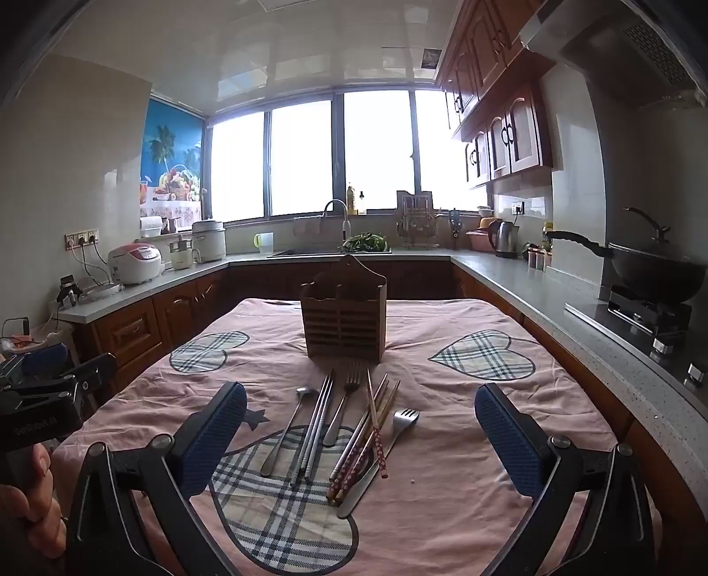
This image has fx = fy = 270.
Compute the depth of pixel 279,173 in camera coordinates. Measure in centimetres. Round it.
~221 centimetres

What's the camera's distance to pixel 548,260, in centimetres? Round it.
~99 centimetres

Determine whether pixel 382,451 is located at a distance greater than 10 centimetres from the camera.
yes

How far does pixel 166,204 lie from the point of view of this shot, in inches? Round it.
~68 inches

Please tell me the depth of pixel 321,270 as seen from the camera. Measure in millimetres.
~1625 millimetres

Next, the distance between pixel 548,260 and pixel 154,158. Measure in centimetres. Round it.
~269 centimetres

